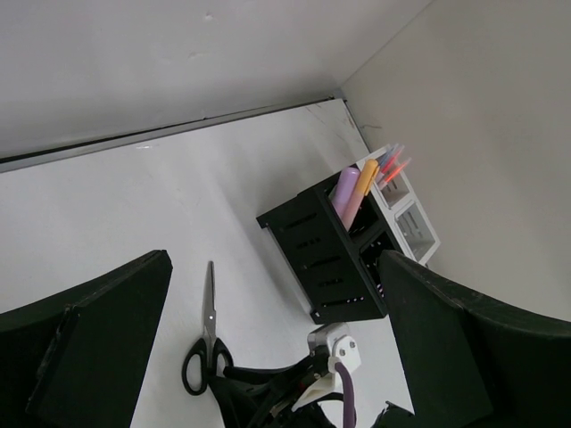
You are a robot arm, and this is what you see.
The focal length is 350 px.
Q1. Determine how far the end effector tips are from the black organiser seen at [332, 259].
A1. 0.312 meters

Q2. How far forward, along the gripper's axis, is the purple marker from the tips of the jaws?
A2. 0.235 meters

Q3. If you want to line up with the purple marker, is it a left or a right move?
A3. Right

